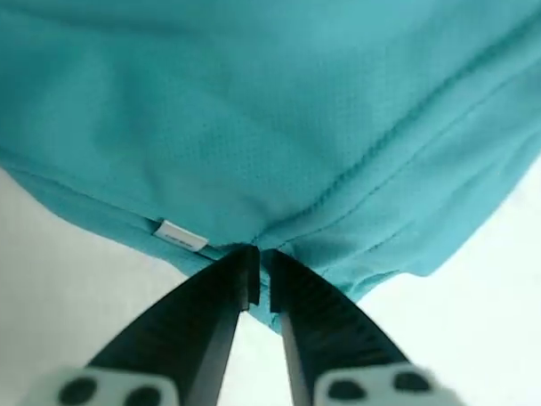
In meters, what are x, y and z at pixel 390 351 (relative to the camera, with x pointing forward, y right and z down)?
(0.086, 0.026, 0.032)

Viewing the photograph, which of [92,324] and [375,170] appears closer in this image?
[375,170]

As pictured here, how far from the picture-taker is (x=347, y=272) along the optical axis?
0.433 feet

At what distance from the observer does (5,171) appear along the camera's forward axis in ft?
0.414

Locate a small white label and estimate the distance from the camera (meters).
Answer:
(180, 234), 0.132 meters

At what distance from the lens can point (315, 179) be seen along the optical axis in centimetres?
12.3

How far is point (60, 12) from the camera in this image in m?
0.115

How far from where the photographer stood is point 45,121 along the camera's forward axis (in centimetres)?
12.0

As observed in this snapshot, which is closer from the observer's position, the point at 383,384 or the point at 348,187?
the point at 383,384

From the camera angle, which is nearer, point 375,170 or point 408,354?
point 375,170

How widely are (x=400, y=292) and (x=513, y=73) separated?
76 millimetres

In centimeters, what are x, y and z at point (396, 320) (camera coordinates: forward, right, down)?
(14.0, 4.4, 4.1)

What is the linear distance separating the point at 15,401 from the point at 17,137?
0.103 m

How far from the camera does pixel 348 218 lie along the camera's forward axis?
0.407 ft

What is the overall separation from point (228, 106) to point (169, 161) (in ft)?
0.080

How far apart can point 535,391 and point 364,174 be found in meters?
0.110

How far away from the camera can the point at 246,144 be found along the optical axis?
0.120 meters

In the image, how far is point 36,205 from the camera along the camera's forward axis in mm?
130
